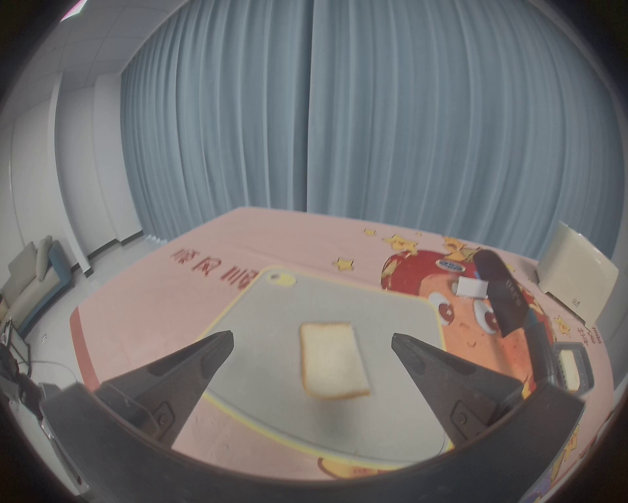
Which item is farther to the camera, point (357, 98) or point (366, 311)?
point (357, 98)

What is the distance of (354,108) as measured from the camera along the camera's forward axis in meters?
0.671

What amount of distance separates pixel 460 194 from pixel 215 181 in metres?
1.641

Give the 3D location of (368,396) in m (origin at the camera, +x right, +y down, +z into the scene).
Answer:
(0.046, 0.122, 0.114)

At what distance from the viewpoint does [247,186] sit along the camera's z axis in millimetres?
1097

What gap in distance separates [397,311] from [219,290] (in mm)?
242

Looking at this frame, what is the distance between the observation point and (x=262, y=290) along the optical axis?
22.5cm

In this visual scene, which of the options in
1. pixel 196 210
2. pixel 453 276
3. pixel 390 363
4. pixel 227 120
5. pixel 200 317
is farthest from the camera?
pixel 196 210

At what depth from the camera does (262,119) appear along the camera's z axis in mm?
826

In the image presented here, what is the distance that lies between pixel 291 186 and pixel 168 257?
2.607ft

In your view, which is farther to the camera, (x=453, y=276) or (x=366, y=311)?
(x=453, y=276)

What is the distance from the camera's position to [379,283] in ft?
0.800

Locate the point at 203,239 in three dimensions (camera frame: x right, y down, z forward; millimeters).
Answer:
(-264, -30, 364)

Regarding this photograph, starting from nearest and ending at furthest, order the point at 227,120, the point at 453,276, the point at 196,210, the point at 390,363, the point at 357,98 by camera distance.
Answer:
the point at 390,363, the point at 453,276, the point at 357,98, the point at 227,120, the point at 196,210

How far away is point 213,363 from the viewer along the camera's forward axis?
0.072 metres

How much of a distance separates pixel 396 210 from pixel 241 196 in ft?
3.557

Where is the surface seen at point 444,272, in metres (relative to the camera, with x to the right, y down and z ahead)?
(0.237, 0.038, 0.260)

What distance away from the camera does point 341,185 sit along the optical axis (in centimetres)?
89.7

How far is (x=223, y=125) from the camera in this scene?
92.3 centimetres

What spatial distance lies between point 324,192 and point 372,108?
52.8 centimetres

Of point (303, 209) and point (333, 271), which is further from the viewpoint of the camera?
point (303, 209)

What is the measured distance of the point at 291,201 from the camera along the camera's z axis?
3.309 ft

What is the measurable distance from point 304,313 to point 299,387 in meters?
0.085
